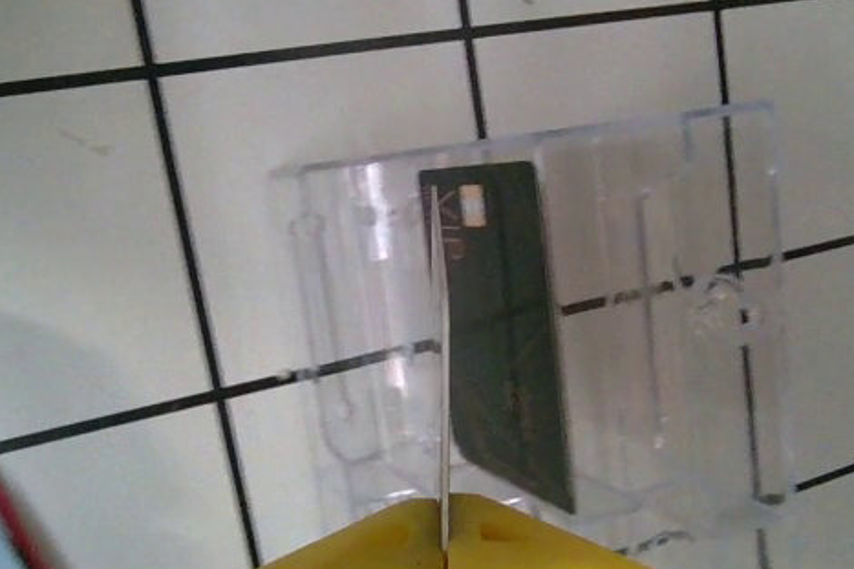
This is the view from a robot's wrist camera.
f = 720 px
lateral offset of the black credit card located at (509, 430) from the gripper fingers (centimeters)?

right by 2.1

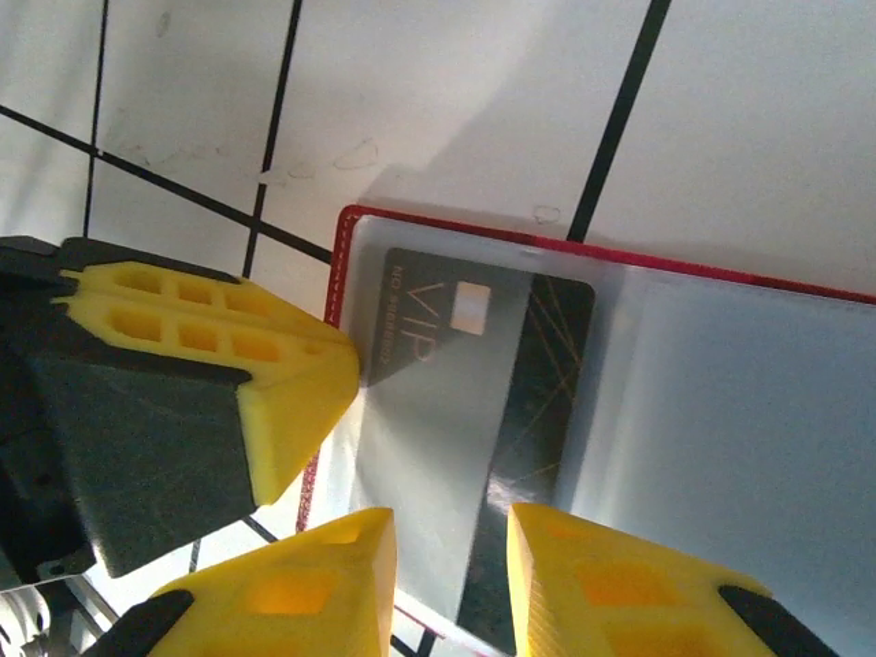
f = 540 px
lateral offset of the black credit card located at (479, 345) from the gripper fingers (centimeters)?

right by 0.7

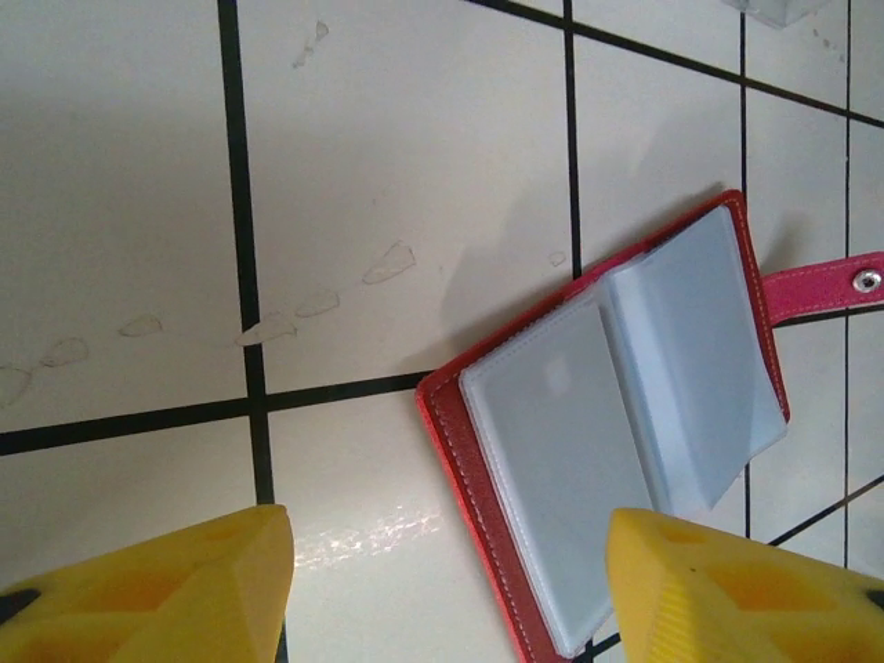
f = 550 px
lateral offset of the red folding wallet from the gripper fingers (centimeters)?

right by 5.8

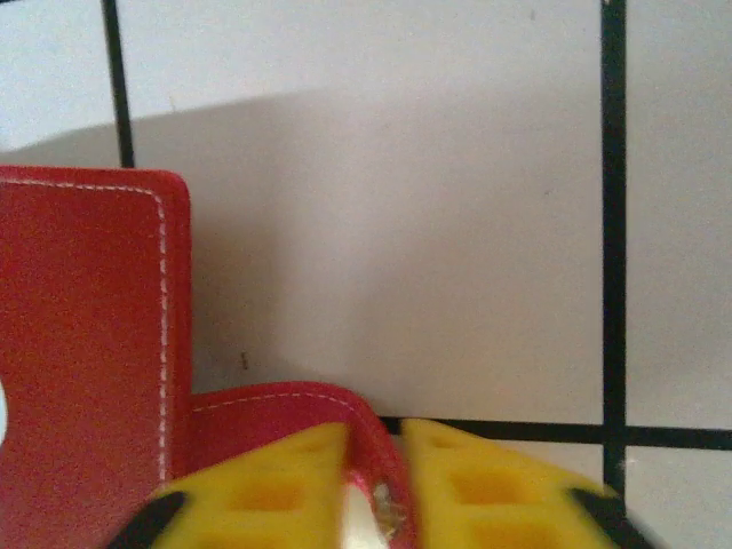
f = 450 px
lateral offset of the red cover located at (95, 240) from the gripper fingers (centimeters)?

left by 5.1

